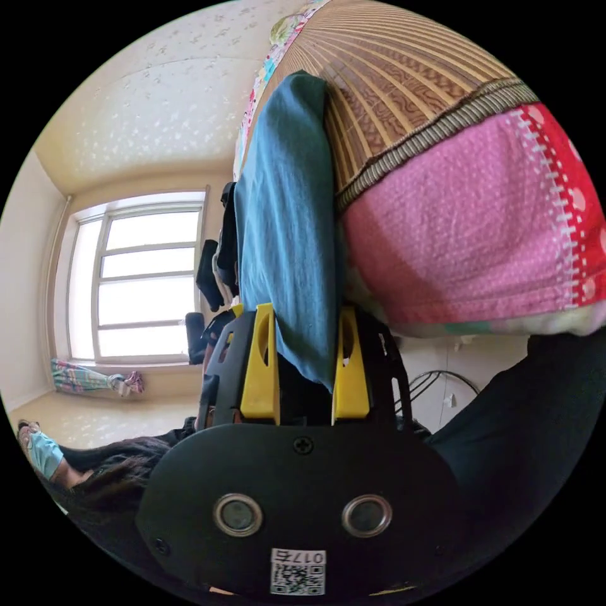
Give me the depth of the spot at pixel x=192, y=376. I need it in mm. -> About 1467 mm.
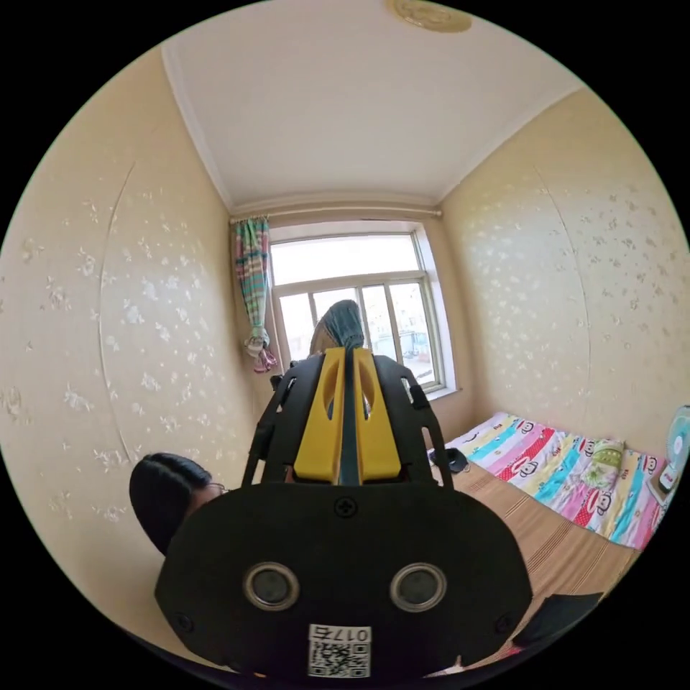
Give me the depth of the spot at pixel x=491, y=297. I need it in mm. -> About 1728 mm.
